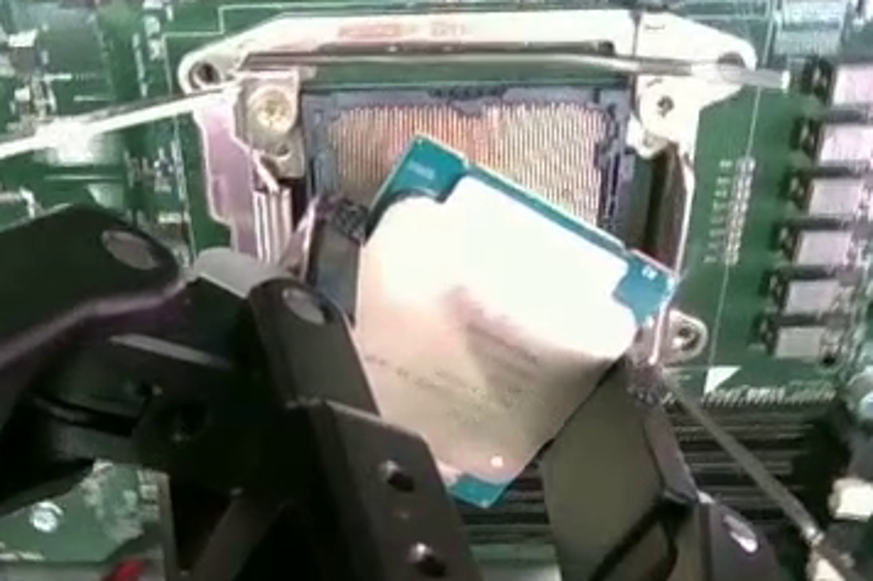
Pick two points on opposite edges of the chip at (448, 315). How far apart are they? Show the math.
Real size ≈ 4.2 cm
Edges: (359, 264), (584, 394)
Apparent size = √((584 - 359)² + (394 - 264)²) = 260 px
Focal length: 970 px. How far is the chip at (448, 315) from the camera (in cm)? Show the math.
Distance from the camera = focal length × real size / apparent size = 970 × 4.2 / 260 = 15.7 cm
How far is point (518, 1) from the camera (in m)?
0.167
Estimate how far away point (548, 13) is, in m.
0.168
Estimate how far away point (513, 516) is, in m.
0.230
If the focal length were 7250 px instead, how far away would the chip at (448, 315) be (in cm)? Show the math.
Distance from the camera = focal length × real size / apparent size = 7250 × 4.2 / 260 = 117.1 cm
